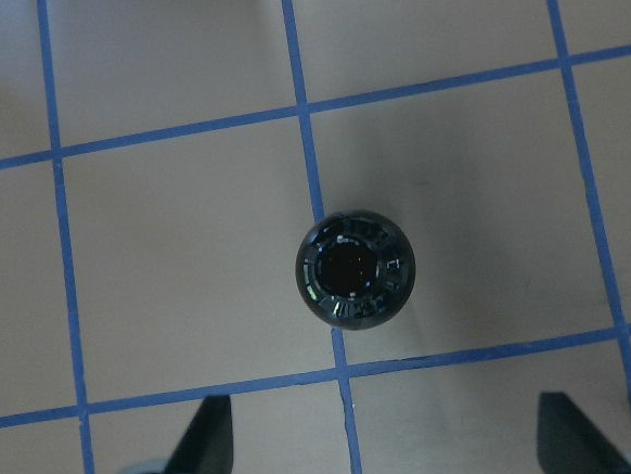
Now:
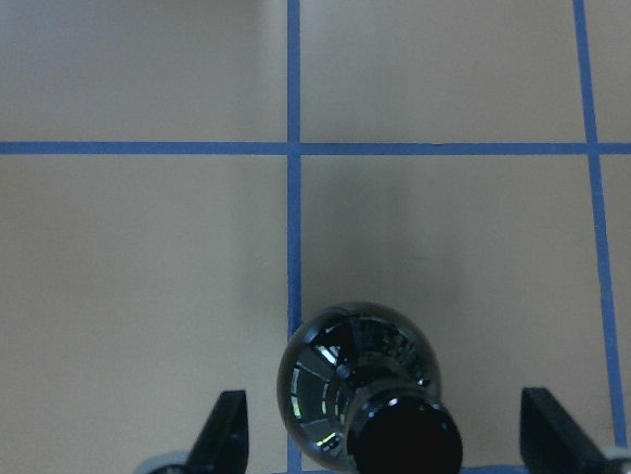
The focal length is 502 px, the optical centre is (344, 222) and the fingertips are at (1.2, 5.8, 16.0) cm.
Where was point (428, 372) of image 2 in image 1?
[403, 255]
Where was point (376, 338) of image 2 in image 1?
[361, 232]
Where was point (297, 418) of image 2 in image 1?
[315, 300]
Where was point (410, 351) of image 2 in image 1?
[388, 241]
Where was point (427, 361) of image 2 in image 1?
[402, 249]
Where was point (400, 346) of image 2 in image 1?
[381, 237]
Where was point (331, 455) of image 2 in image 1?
[344, 317]
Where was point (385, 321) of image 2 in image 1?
[371, 221]
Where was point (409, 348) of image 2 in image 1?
[388, 239]
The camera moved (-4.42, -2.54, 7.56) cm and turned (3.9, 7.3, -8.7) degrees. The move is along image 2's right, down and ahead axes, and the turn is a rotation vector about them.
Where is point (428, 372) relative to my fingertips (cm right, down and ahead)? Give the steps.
In image 1: (403, 255)
Lens distortion: small
Without the rotation = (403, 255) rotated by (-3.9, -7.3, 8.7) degrees = (331, 293)
Parallax in x = 331 - 428 = -97 px
Pixels from centre = 331 - 344 = -13 px
Depth = (focal length * move right - pixels from centre * move ahead) / parallax = (502 * (-4.42) - (-13) * 7.56) / (-97) = (-2218.84 - (-98.28)) / (-97) = -2120.56 / (-97) = 21.9 cm
Right of the camera = (x - centre x) * depth / focal length = (428 - 344) * 21.9 / 502 = 3.7 cm
Down from the camera = (y - centre y) * depth / focal length = (372 - 222) * 21.9 / 502 = 6.5 cm
Offset = (right, down, depth) - fingertips = (3.7, 6.5, 21.9) - (1.2, 5.8, 16.0) = (2.5, 0.7, 5.9) cm
Between the fingers? no
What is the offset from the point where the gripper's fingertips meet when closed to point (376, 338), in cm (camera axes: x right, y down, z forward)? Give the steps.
In image 1: (361, 232)
Lens distortion: small
Without the rotation = (361, 232) rotated by (-3.9, -7.3, 8.7) degrees = (293, 264)
Parallax in x = 293 - 376 = -83 px
Pixels from centre = 293 - 344 = -51 px
Depth = (focal length * move right - pixels from centre * move ahead) / parallax = (502 * (-4.42) - (-51) * 7.56) / (-83) = (-2218.84 - (-385.56)) / (-83) = -1833.28 / (-83) = 22.1 cm
Right of the camera = (x - centre x) * depth / focal length = (376 - 344) * 22.1 / 502 = 1.4 cm
Down from the camera = (y - centre y) * depth / focal length = (338 - 222) * 22.1 / 502 = 5.1 cm
Offset = (right, down, depth) - fingertips = (1.4, 5.1, 22.1) - (1.2, 5.8, 16.0) = (0.2, -0.7, 6.1) cm
Between the fingers? no
